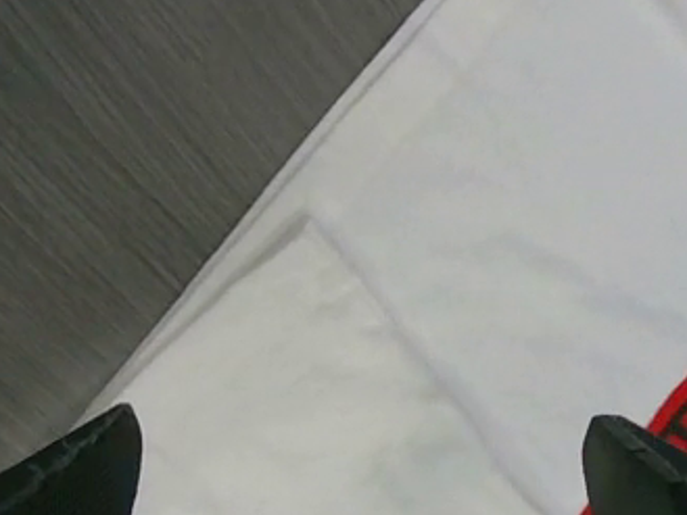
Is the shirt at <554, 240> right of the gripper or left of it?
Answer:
right
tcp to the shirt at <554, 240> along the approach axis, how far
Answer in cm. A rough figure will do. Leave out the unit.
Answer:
19
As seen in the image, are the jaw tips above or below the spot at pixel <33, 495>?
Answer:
above
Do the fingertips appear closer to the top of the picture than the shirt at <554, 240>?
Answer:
no
